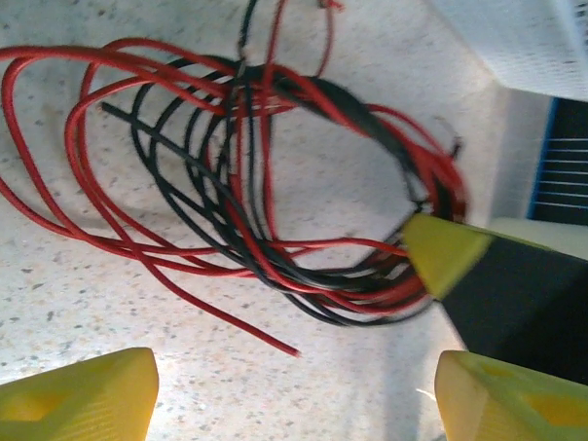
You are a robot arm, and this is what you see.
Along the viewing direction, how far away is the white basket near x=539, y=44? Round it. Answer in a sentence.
It's 29cm away.

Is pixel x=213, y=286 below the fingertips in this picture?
No.

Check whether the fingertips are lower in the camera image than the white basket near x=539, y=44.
Yes.

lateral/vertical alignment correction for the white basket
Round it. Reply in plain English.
19cm to the right and 7cm up in the end effector's frame.

